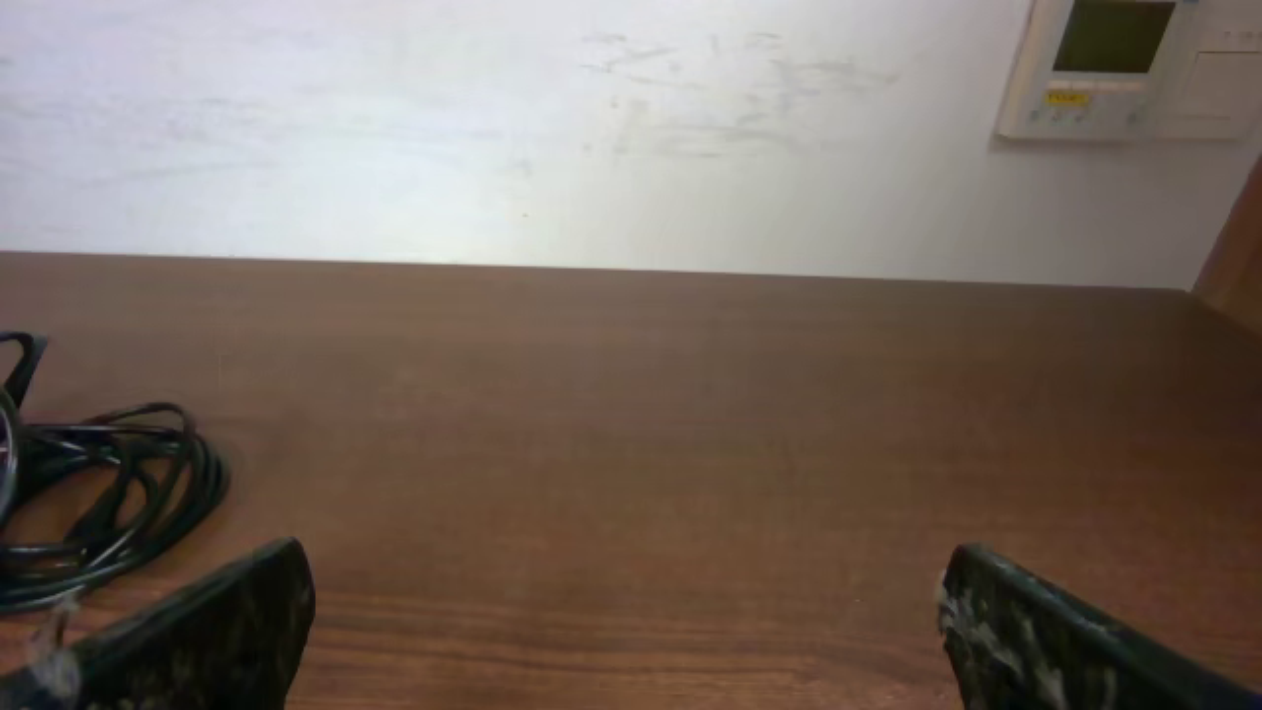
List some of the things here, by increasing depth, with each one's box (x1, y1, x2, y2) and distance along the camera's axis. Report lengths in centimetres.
1. black coiled cable: [0, 331, 229, 613]; 36.4 cm
2. white wall control panel: [998, 0, 1262, 140]; 51.8 cm

